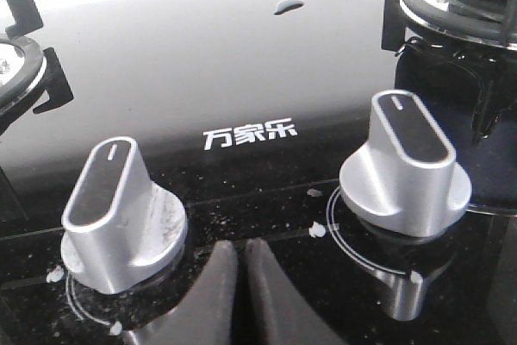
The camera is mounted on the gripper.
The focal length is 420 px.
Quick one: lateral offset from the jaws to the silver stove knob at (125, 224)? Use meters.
0.035 meters left
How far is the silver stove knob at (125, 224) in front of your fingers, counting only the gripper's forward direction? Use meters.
Approx. 0.017 meters
